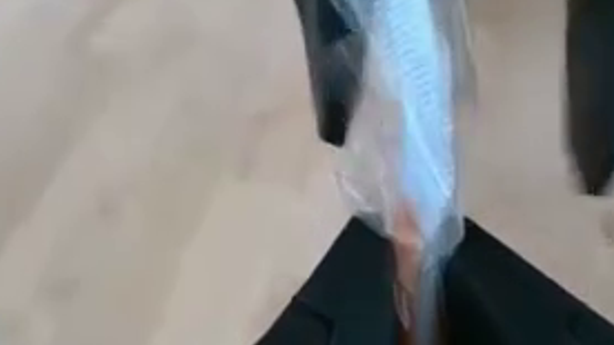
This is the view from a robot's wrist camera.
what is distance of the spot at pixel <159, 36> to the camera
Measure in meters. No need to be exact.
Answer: About 0.47 m from the camera.
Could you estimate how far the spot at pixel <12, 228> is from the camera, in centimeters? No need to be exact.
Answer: About 39 cm.
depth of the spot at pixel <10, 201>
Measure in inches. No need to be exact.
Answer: Roughly 16 in from the viewpoint.
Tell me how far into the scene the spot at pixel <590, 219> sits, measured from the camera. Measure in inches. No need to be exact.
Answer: Depth: 14 in.
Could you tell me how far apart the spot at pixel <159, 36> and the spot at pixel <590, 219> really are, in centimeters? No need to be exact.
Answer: Approximately 29 cm.
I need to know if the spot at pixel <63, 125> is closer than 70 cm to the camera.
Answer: yes
